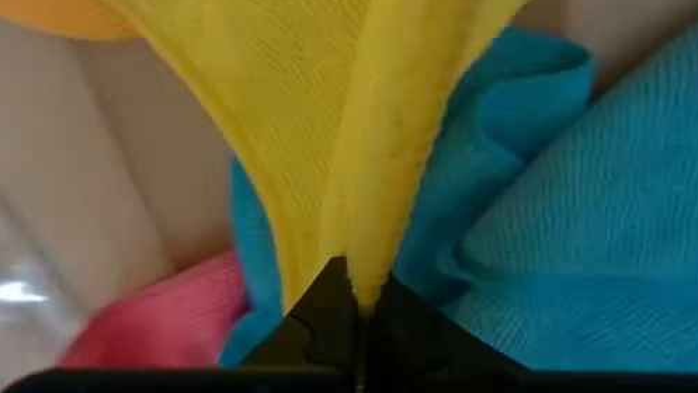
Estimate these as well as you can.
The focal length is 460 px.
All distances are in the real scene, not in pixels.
<question>need distance point (457, 149) to point (14, 343)</question>
<answer>My estimate is 20.7cm.</answer>
<question>I need to know which of point (266, 185) and point (14, 343) is farther from the camera.</question>
<answer>Point (14, 343), it's more distant.</answer>
<question>Find the distance between point (667, 37) and the camera.</question>
<answer>12.3cm, roughly.</answer>
<question>Point (457, 149) is how far from the camera?</question>
<answer>The depth is 12.3cm.</answer>
<question>What's the camera depth reading for point (275, 138)?</question>
<answer>I'd estimate 12.7cm.</answer>
<question>What depth would a depth sensor at the camera report for point (445, 244)?</question>
<answer>Maybe 13.6cm.</answer>
